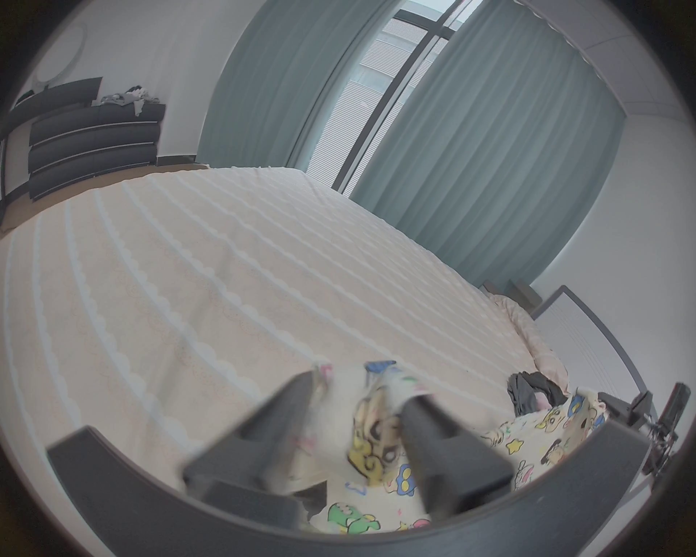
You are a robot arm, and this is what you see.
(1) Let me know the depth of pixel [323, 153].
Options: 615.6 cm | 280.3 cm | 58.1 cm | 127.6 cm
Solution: 127.6 cm
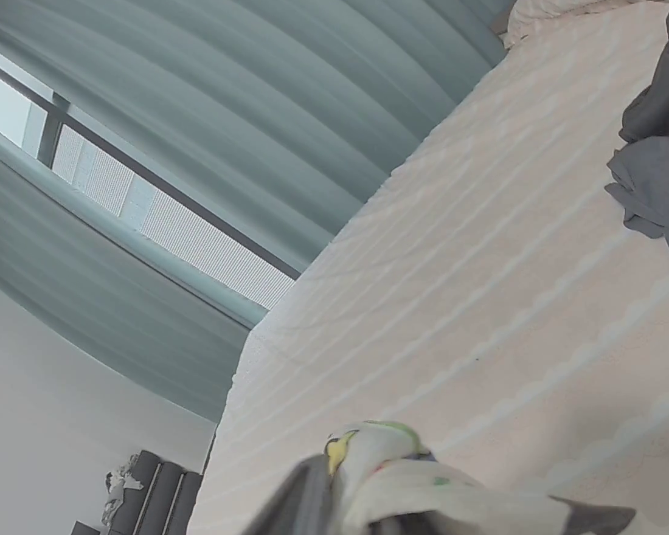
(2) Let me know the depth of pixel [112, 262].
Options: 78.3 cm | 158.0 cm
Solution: 158.0 cm
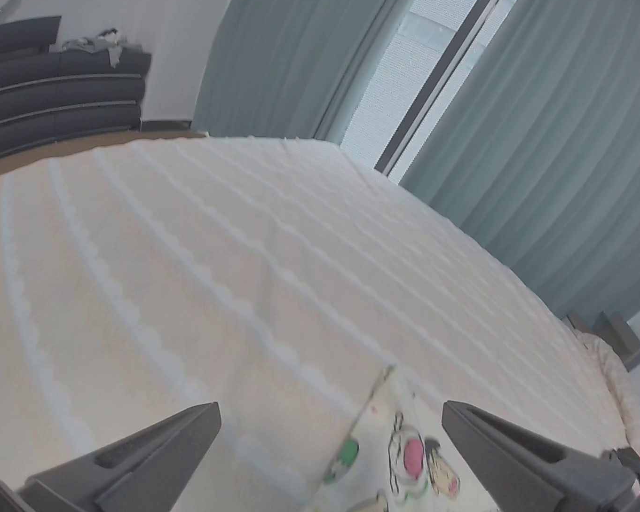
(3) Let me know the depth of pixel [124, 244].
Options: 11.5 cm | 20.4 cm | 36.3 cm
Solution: 20.4 cm
